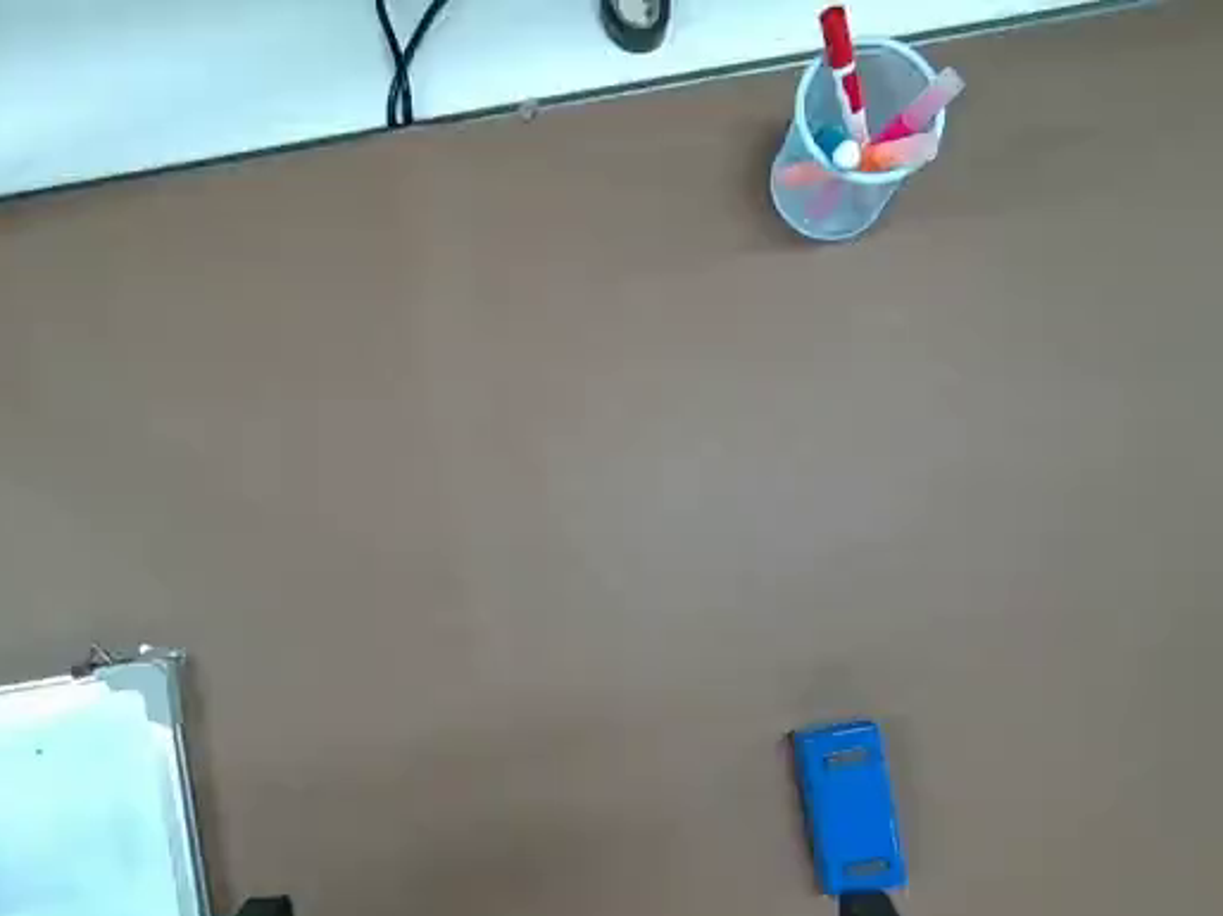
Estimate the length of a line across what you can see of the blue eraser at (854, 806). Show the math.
Physical span: about 5.8 cm
Opposite edges: (805, 816), (893, 800)
Span in pixels = sqrt((893 - 805)^2 + (816 - 800)^2) = 89 px
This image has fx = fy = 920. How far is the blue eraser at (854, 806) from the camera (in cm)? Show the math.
Depth = focal length * physical span / span in pixels = 920 * 5.8 / 89 = 60.0 cm
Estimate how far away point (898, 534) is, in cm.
62.8
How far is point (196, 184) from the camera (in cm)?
63.0
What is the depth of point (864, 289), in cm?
63.2
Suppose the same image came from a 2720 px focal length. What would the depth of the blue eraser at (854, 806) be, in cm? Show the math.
Depth = focal length * physical span / span in pixels = 2720 * 5.8 / 89 = 177.3 cm
